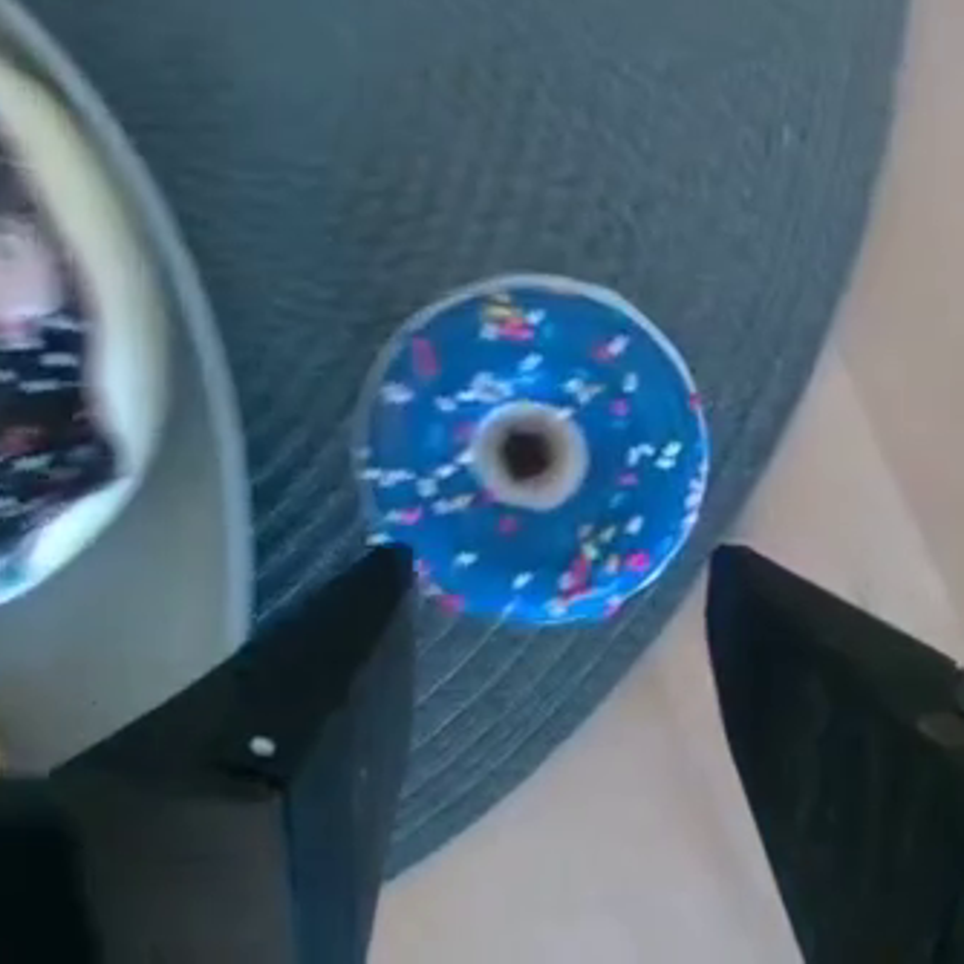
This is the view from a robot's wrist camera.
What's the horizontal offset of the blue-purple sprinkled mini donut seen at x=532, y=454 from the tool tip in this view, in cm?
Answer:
Left by 0.4 cm.
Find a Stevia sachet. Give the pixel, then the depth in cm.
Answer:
No Stevia sachet in view, so I can't say.
